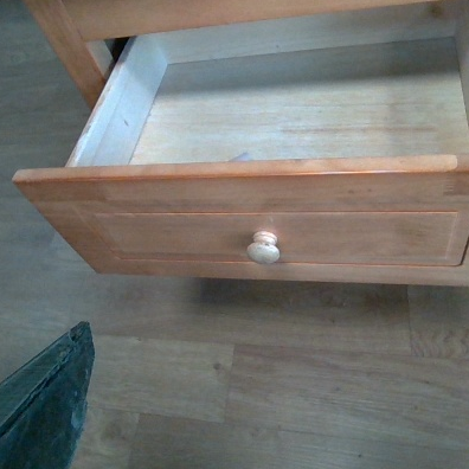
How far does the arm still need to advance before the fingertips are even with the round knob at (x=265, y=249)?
21.6 centimetres

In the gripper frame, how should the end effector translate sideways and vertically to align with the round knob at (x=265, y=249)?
right: 1.1 centimetres and down: 11.7 centimetres

